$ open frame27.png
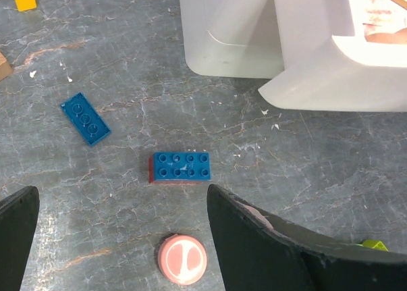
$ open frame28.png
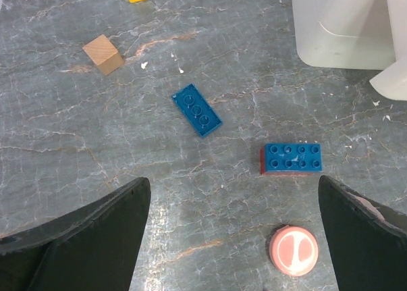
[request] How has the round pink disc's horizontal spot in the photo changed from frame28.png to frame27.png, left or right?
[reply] left
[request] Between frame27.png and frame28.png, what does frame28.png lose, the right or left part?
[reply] right
